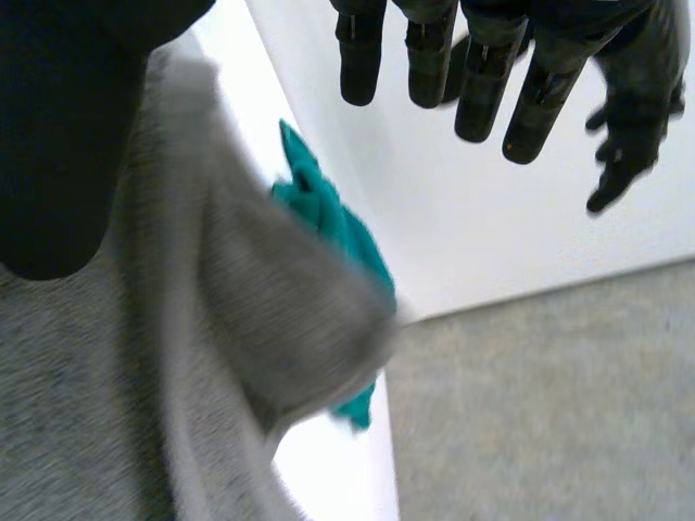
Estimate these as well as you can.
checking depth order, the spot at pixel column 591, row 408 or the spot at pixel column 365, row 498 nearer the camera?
The spot at pixel column 365, row 498

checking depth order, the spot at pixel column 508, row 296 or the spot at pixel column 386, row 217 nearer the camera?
The spot at pixel column 386, row 217

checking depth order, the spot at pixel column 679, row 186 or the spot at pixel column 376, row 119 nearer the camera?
The spot at pixel column 376, row 119

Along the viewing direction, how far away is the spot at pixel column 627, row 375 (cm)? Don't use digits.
Sixty-four centimetres

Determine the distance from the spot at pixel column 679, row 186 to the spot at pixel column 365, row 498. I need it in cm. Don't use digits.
Sixty-seven centimetres

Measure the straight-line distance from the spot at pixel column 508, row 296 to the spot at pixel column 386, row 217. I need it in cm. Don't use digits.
Thirty centimetres

